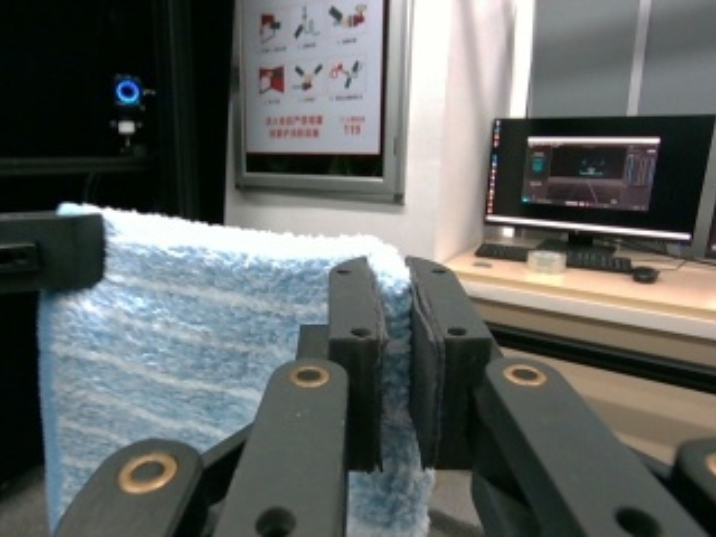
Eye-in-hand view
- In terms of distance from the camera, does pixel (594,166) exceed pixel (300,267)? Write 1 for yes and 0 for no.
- 1
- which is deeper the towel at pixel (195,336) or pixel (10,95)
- pixel (10,95)
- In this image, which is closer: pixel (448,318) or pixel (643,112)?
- pixel (448,318)
